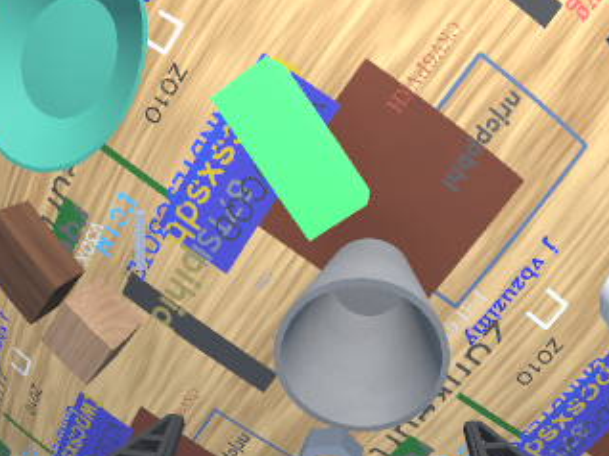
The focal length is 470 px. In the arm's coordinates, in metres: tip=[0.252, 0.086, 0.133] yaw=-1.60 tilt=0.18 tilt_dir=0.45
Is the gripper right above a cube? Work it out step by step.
Cube: at (90, 330)
Where the gripper would land: (350, 288)
Error right in the picture ≈ -0.148 m
Error up in the picture ≈ -0.021 m
Picture right, in the arm's axes = (cos(yaw), sin(yaw)) = (cos(-1.60), sin(-1.60)) = (-0.029, -1.000)
Picture up, in the arm's axes = (-sin(yaw), cos(yaw)) = (1.000, -0.029)
Move = error right × picture right + error up × picture up = -0.148 × (-0.029, -1.000) + (-0.021) × (1.000, -0.029) = (-0.017, 0.149) m
Goal = tip + move = (0.252, 0.086) + (-0.017, 0.149) = (0.235, 0.235) m
Length of the move = √((-0.017)² + 0.149²) = 0.150 m
Lined up (within 0.02 m)? 0.150 ≥ 0.02, so no
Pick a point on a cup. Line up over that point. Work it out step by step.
Cup: at (362, 342)
Where the gripper would land: (350, 288)
Error right in the picture ≈ 0.009 m
Error up in the picture ≈ -0.020 m
Picture right, in the arm's axes = (cos(yaw), sin(yaw)) = (cos(-1.60), sin(-1.60)) = (-0.029, -1.000)
Picture up, in the arm's axes = (-sin(yaw), cos(yaw)) = (1.000, -0.029)
Move = error right × picture right + error up × picture up = 0.009 × (-0.029, -1.000) + (-0.020) × (1.000, -0.029) = (-0.020, -0.008) m
Goal = tip + move = (0.252, 0.086) + (-0.020, -0.008) = (0.232, 0.078) m
Length of the move = √((-0.020)² + (-0.008)²) = 0.022 m
Lined up already (within 0.02 m)? 0.022 ≥ 0.02, so no
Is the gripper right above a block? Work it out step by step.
Block: at (292, 146)
Where the gripper would land: (350, 288)
Error right in the picture ≈ -0.026 m
Error up in the picture ≈ 0.080 m
Picture right, in the arm's axes = (cos(yaw), sin(yaw)) = (cos(-1.60), sin(-1.60)) = (-0.029, -1.000)
Picture up, in the arm's axes = (-sin(yaw), cos(yaw)) = (1.000, -0.029)
Move = error right × picture right + error up × picture up = -0.026 × (-0.029, -1.000) + 0.080 × (1.000, -0.029) = (0.081, 0.024) m
Goal = tip + move = (0.252, 0.086) + (0.081, 0.024) = (0.333, 0.110) m
Length of the move = √(0.081² + 0.024²) = 0.084 m
Lined up (within 0.02 m)? 0.084 ≥ 0.02, so no
